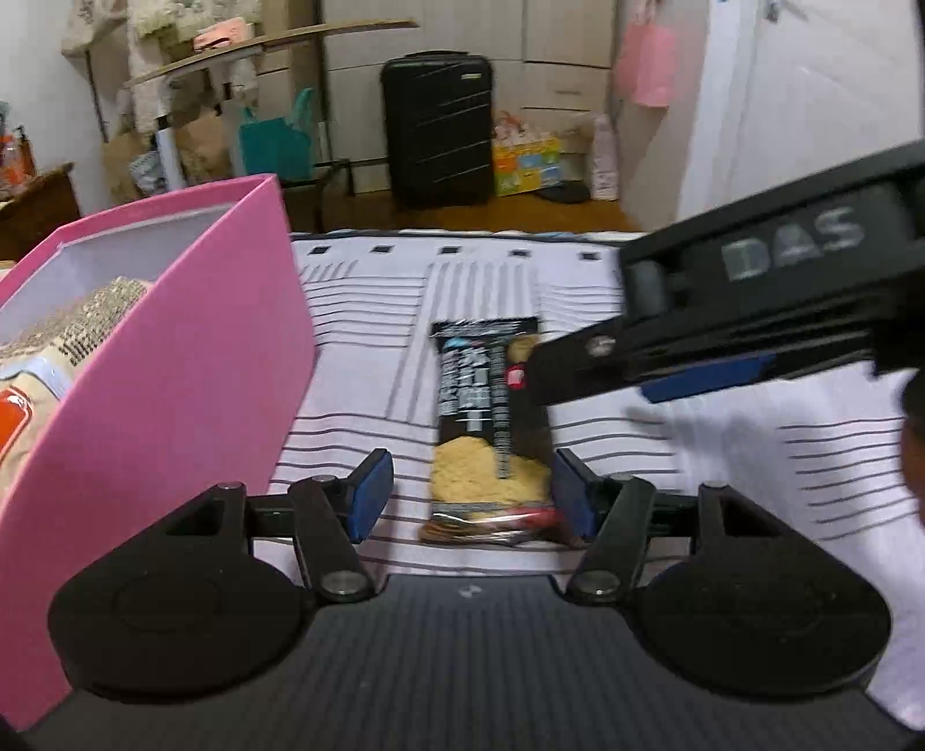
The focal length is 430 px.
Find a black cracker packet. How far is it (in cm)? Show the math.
Location: (492, 454)
Edge pixels: (438, 428), (550, 431)
Span in pixels = √((550 - 438)² + (431 - 428)²) = 112 px
Real span ≈ 4.8 cm
Distance from the camera = focal length · real span / span in pixels = 430 · 4.8 / 112 = 18.4 cm
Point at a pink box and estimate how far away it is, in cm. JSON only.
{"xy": [188, 400], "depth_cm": 12.2}
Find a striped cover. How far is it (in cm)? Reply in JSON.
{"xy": [807, 447], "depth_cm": 17.3}
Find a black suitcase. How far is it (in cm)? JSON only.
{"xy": [435, 95], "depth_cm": 112.8}
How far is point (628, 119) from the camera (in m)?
1.251
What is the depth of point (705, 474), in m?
0.169
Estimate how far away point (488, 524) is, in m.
0.150
